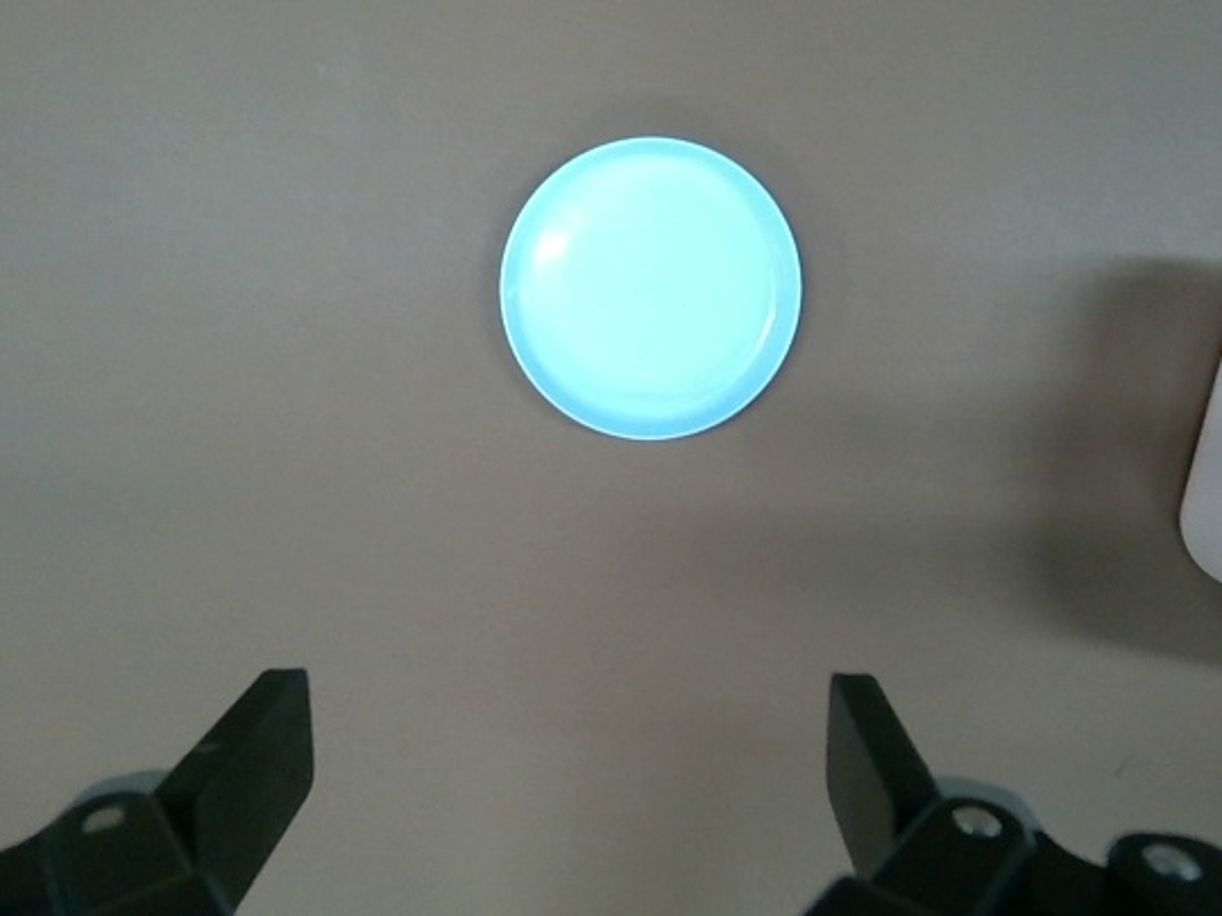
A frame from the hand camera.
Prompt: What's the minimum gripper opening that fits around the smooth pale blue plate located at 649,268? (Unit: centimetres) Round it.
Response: It's about 18 cm across.

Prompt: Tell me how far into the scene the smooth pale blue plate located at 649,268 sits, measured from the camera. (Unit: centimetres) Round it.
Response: Roughly 55 cm from the viewpoint.

